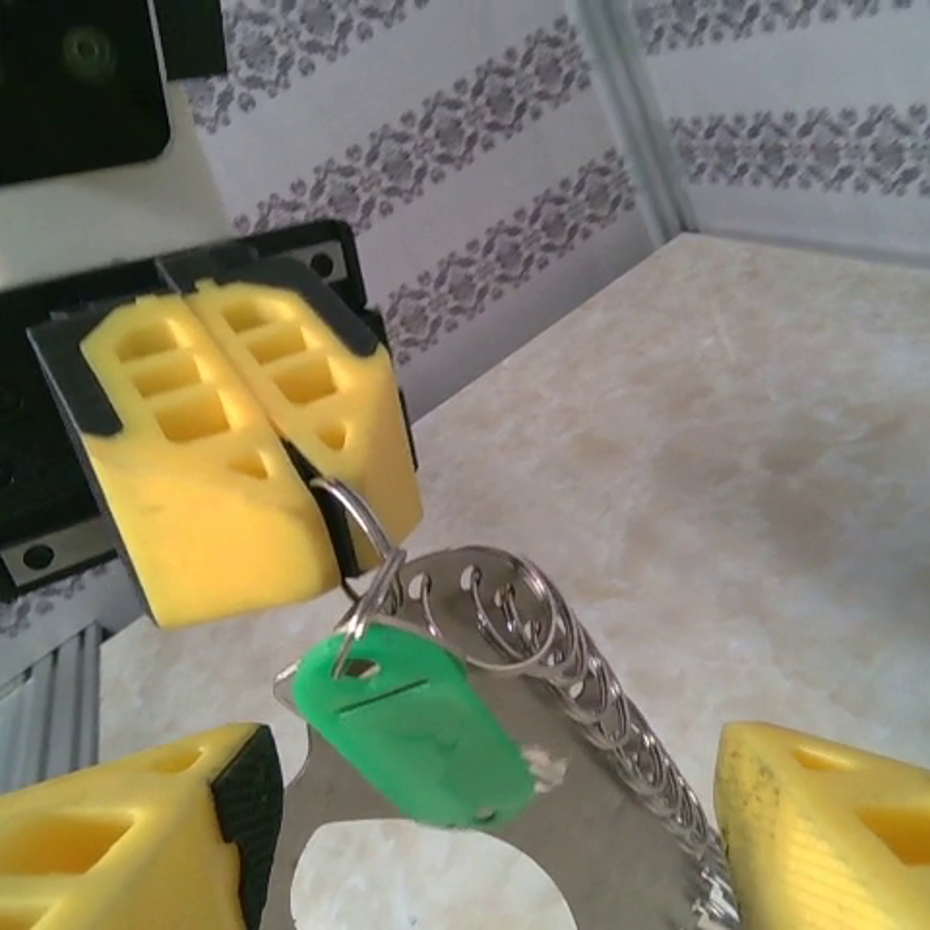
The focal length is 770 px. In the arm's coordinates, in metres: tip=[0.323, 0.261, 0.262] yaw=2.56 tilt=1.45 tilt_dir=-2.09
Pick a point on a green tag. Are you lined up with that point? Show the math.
Green tag: at (403, 715)
Where the gripper would land if lowered straight down: below the picture
Gap right in the picture ≈ -0.017 m
Gap up in the picture ≈ 0.016 m
Picture right, in the arm's axes = (cos(yaw), sin(yaw)) = (cos(2.56), sin(2.56)) = (-0.836, 0.549)
Picture up, in the arm's axes = (-sin(yaw), cos(yaw)) = (-0.549, -0.836)
Move = gap right × picture right + gap up × picture up = -0.017 × (-0.836, 0.549) + 0.016 × (-0.549, -0.836) = (0.005, -0.023) m
Target = tip + move = (0.323, 0.261) + (0.005, -0.023) = (0.328, 0.238) m
Distance to move = √(0.005² + (-0.023)²) = 0.024 m
Lined up (within 0.02 m)? 0.024 ≥ 0.02, so no
